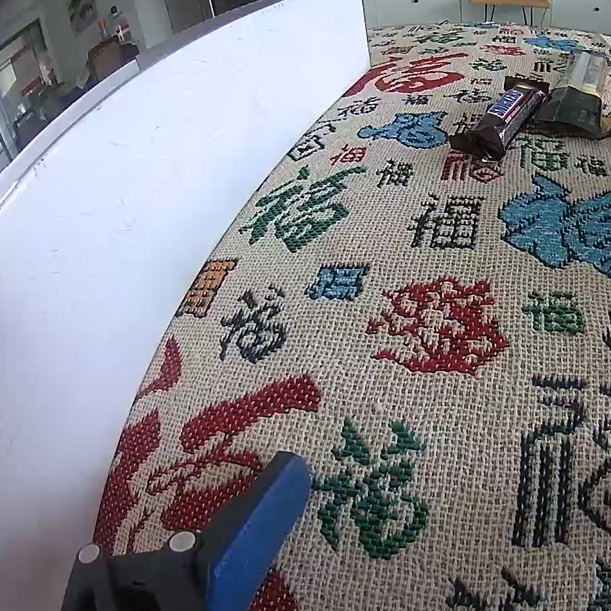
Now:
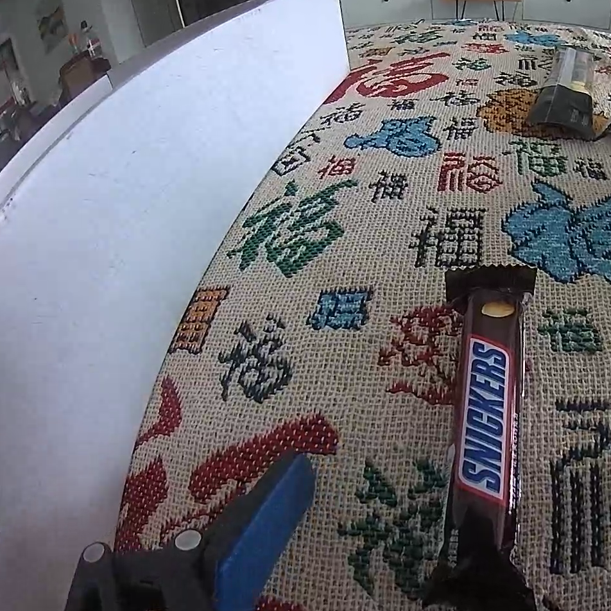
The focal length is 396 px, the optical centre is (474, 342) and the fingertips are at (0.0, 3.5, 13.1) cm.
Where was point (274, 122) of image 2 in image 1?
[290, 110]
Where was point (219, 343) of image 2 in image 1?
[222, 308]
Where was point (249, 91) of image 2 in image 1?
[269, 79]
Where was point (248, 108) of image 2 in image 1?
[267, 94]
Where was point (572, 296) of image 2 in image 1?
[559, 281]
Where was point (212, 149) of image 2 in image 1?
[230, 130]
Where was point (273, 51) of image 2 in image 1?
[294, 44]
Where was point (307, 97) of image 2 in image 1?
[325, 90]
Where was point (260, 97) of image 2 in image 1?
[279, 85]
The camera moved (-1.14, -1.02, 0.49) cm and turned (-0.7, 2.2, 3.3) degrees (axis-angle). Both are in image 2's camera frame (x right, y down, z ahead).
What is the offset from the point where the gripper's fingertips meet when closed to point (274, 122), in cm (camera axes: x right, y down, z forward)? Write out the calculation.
In image 1: (290, 110)
Lens distortion: too large to triangulate
Depth by eye ~ 19.4 cm
Right of the camera ~ -12.4 cm
Down from the camera ~ -13.6 cm
Offset = (right, down, depth) - fingertips = (-12.4, -13.6, 19.4) - (0.0, 3.5, 13.1) = (-12.4, -17.1, 6.3) cm
Between the fingers? no
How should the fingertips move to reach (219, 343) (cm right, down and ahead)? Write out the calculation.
In image 1: (222, 308)
Lens distortion: too large to triangulate
Depth by eye ~ 13.6 cm
Right of the camera ~ -10.3 cm
Down from the camera ~ 0.0 cm
Offset = (right, down, depth) - fingertips = (-10.3, 0.0, 13.6) - (0.0, 3.5, 13.1) = (-10.3, -3.5, 0.5) cm
Between the fingers? no
